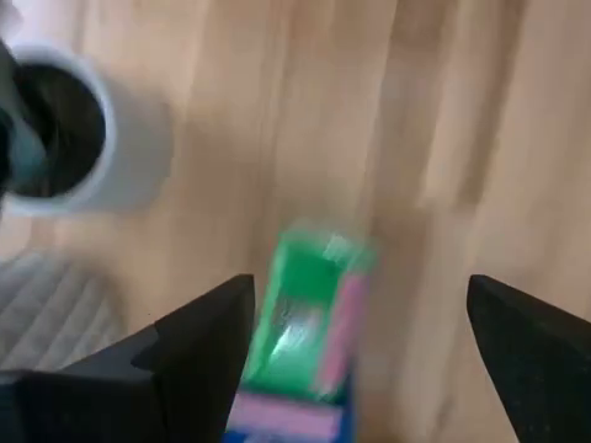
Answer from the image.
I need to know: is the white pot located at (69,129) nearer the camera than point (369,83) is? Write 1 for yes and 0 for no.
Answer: 1
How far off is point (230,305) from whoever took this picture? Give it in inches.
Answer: 3.4 in.
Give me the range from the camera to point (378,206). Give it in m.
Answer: 0.294 m.
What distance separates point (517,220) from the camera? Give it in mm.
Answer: 281 mm.
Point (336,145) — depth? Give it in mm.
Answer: 296 mm.
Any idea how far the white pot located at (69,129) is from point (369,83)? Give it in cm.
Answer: 19.8 cm.
